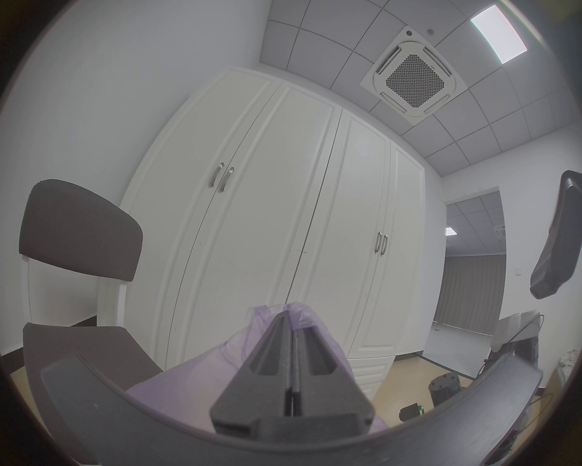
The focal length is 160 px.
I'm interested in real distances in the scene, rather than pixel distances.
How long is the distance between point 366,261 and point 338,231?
0.208 meters

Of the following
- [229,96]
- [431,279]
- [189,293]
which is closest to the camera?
[189,293]

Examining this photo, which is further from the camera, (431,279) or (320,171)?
(431,279)

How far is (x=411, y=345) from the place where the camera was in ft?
4.634

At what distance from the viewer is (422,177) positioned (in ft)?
2.997

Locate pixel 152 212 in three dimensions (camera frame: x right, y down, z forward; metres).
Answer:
(-0.537, -0.081, 0.483)

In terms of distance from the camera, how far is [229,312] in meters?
0.524

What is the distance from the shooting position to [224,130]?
591mm

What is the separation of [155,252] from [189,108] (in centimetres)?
69.2

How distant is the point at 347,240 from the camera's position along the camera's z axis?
0.682 m

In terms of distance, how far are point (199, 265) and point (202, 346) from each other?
12.89 inches

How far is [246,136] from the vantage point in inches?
24.17

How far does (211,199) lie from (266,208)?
0.218 metres

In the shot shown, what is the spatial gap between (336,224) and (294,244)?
21.1 centimetres

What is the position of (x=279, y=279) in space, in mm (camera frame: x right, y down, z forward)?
(-42, 175, 586)

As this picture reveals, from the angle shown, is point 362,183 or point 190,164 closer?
point 190,164

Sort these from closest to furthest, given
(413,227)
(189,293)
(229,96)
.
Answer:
(189,293) → (229,96) → (413,227)

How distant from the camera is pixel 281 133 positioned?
65.9 centimetres

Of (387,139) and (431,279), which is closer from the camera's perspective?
(387,139)

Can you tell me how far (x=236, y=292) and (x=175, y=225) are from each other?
33.9 cm

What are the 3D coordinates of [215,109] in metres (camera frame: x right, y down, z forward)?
(-0.366, -0.605, 0.590)

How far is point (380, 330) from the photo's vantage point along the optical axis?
27.09 inches

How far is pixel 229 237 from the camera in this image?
55.5 cm
